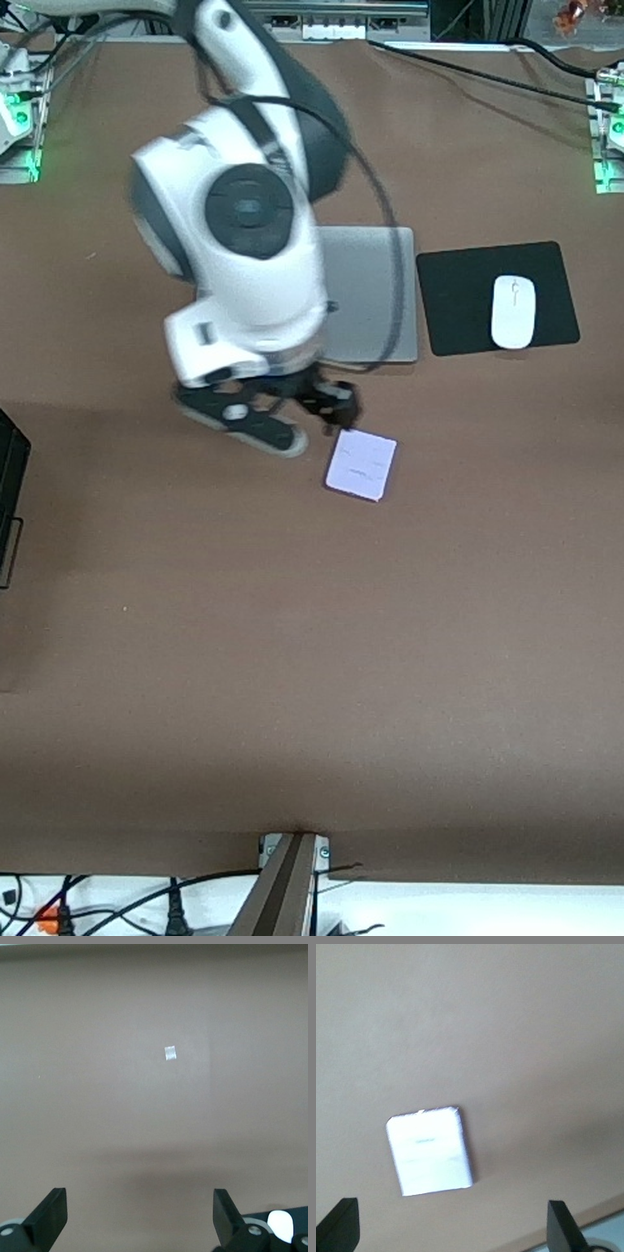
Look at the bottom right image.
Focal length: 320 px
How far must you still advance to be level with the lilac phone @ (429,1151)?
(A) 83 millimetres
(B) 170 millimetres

B

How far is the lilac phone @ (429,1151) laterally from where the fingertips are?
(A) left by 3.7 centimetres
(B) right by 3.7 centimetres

A

